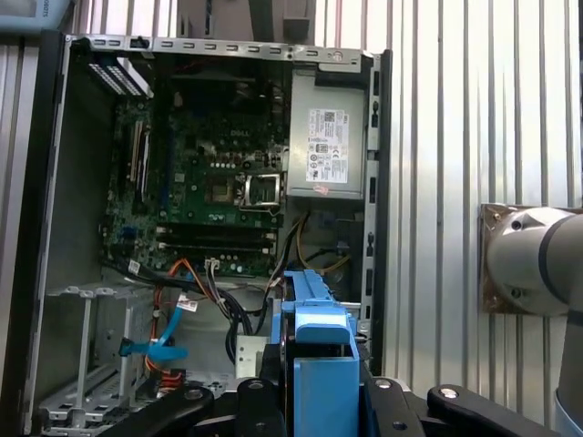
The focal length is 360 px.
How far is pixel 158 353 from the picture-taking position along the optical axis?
32.9cm

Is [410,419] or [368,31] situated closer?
[410,419]

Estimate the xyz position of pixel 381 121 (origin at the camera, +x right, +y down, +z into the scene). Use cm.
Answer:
(9.3, -10.3, 36.7)

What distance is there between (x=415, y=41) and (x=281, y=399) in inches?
23.14

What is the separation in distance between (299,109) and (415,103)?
0.844 feet

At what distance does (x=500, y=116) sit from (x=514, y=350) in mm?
349

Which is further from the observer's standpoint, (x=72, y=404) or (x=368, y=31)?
(x=368, y=31)

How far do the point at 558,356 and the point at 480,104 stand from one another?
1.279 ft

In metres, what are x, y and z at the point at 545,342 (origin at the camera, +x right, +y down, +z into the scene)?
(0.373, 0.175, 0.521)

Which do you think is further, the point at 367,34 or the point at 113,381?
the point at 367,34

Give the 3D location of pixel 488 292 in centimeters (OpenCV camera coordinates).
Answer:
(28.7, 10.1, 51.7)

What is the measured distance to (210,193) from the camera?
0.509 meters

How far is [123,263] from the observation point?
43.7 cm

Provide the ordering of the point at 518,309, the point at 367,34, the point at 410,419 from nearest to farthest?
the point at 410,419 < the point at 518,309 < the point at 367,34

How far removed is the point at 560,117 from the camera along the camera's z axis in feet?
1.796

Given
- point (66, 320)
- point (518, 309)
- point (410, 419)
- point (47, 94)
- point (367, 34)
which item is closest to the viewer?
point (410, 419)

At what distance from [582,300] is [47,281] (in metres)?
0.552

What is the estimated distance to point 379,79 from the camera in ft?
1.219

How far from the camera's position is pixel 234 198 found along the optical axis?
509mm

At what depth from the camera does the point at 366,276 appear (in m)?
0.357

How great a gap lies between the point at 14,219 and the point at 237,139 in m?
0.347

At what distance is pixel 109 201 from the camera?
50.6 centimetres

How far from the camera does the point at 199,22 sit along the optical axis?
53.4 centimetres
